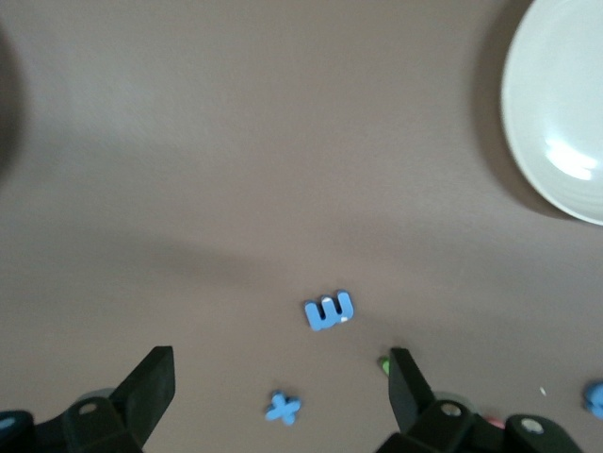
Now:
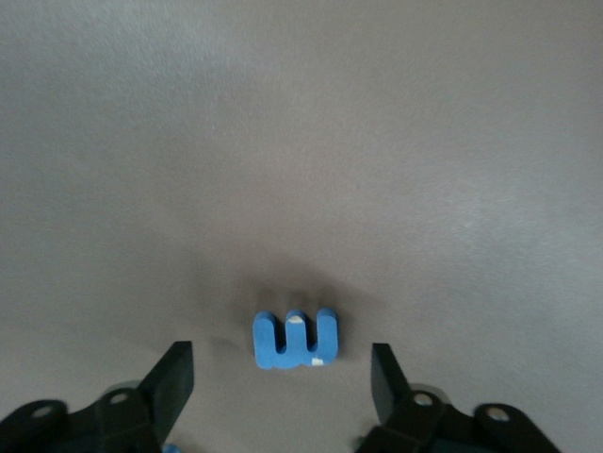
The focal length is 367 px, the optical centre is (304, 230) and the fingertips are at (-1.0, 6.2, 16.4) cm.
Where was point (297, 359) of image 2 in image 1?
[333, 320]
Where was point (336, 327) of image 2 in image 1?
[349, 298]
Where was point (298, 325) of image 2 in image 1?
[328, 302]
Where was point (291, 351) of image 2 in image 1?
[329, 317]
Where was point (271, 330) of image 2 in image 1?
[316, 308]
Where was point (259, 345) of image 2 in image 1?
[311, 318]
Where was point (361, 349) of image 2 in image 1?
[366, 307]
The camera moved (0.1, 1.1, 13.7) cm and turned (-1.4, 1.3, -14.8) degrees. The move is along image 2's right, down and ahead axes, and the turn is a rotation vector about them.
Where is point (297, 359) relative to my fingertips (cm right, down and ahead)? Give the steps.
Same point in image 1: (333, 320)
Lens distortion: small
With the camera's turn undone = (333, 320) rotated by (1.4, -1.3, 14.8) degrees = (302, 314)
Disparity in y = 314 − 359 = -45 px
Pixels from centre = 314 − 230 = 84 px
Depth = (focal length × move down − pixels from centre × move ahead) ÷ disparity = (367 × 1.1 − 84 × 13.7) ÷ (-45) = (403.7 − 1150.8) ÷ (-45) = -747.1 ÷ (-45) = 16.6 cm
Right of the camera = (x − centre x) × depth ÷ focal length = (297 − 304) × 16.6 ÷ 367 = -0.3 cm
Down from the camera = (y − centre y) × depth ÷ focal length = (359 − 230) × 16.6 ÷ 367 = 5.8 cm
Offset = (right, down, depth) − fingertips = (-0.3, 5.8, 16.6) − (-1.0, 6.2, 16.4) = (0.7, -0.4, 0.2) cm
Between the fingers? yes
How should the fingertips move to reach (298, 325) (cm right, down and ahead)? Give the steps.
Same point in image 1: (328, 302)
Lens distortion: small
With the camera's turn undone = (328, 302) rotated by (1.4, -1.3, 14.8) degrees = (302, 295)
Disparity in y = 295 − 325 = -30 px
Pixels from centre = 295 − 230 = 65 px
Depth = (focal length × move down − pixels from centre × move ahead) ÷ disparity = (367 × 1.1 − 65 × 13.7) ÷ (-30) = (403.7 − 890.5) ÷ (-30) = -486.8 ÷ (-30) = 16.2 cm
Right of the camera = (x − centre x) × depth ÷ focal length = (298 − 304) × 16.2 ÷ 367 = -0.3 cm
Down from the camera = (y − centre y) × depth ÷ focal length = (325 − 230) × 16.2 ÷ 367 = 4.2 cm
Offset = (right, down, depth) − fingertips = (-0.3, 4.2, 16.2) − (-1.0, 6.2, 16.4) = (0.7, -2.0, -0.2) cm
Between the fingers? no
